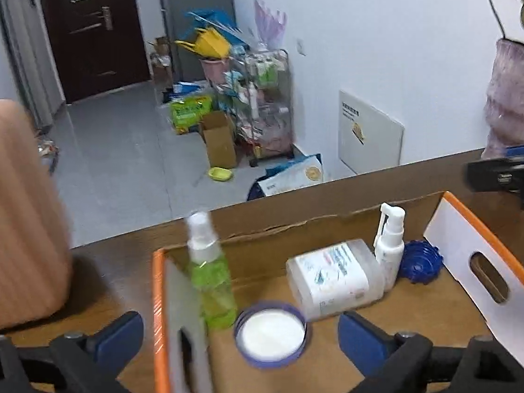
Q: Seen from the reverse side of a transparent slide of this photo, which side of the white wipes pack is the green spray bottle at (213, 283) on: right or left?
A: right
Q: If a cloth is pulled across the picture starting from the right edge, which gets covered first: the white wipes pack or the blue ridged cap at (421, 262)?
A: the blue ridged cap
